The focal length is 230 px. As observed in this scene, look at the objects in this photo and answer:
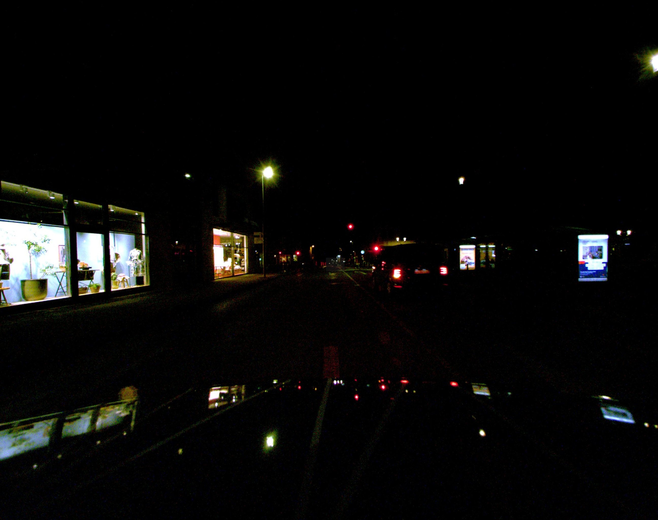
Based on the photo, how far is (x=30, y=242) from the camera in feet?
22.9

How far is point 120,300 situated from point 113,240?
8.69ft

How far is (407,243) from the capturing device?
3791 centimetres

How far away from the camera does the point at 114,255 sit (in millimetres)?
9574

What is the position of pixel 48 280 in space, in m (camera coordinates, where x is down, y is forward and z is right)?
(0.58, 7.40, -9.04)

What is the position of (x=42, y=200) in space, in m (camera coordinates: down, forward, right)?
(-2.03, 7.58, -9.43)

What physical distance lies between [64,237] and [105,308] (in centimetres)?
251

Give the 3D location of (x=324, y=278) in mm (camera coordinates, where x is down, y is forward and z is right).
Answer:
(1280, 18878, -450)

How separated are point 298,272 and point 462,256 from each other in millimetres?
17254

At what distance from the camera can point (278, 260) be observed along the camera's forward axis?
5324 centimetres

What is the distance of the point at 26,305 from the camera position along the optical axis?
650 centimetres

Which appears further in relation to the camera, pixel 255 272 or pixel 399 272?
pixel 255 272

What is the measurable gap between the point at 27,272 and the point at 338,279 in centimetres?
1458

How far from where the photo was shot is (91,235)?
7.91m

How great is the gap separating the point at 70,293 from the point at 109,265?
1.59 meters

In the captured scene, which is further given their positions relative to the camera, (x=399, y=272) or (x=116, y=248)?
(x=116, y=248)

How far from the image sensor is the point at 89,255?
863 cm

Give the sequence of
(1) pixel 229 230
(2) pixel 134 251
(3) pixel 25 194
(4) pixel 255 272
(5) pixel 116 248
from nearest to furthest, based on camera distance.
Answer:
(3) pixel 25 194
(5) pixel 116 248
(2) pixel 134 251
(1) pixel 229 230
(4) pixel 255 272

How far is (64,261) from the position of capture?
7135mm

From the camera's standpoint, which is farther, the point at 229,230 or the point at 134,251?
the point at 229,230

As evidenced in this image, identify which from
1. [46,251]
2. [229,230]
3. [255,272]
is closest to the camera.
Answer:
[46,251]

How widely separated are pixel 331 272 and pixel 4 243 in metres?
21.3

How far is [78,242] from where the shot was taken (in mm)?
8260
